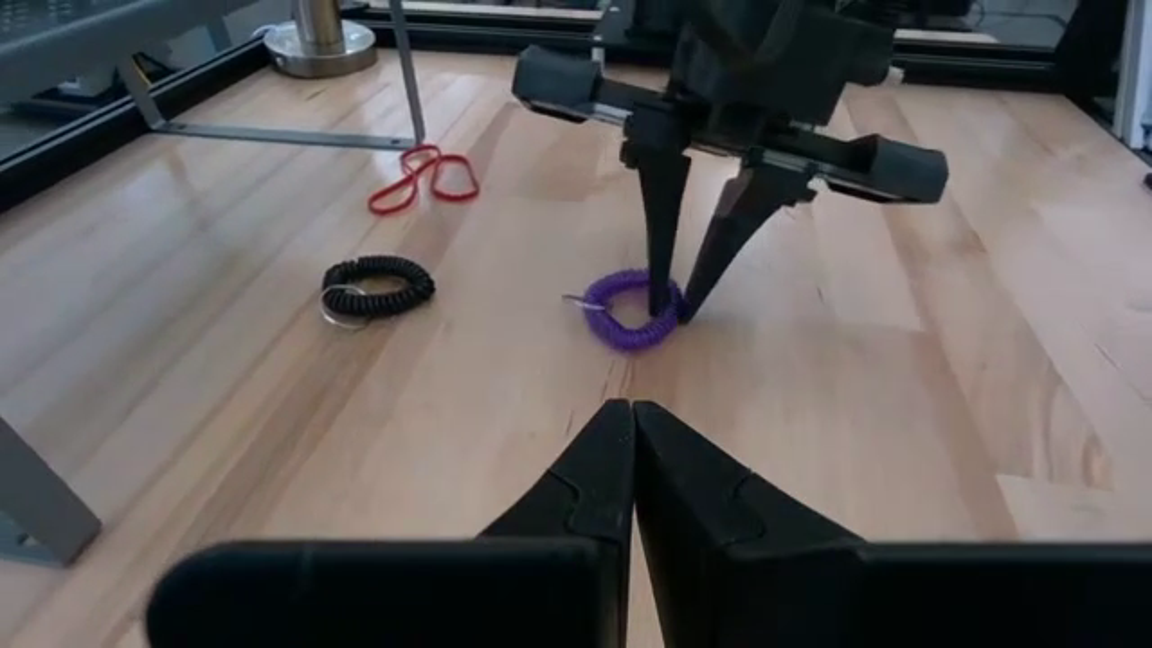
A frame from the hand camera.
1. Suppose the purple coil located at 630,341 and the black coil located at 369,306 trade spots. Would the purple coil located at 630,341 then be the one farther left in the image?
yes
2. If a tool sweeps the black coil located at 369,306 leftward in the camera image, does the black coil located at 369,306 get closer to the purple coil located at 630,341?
no
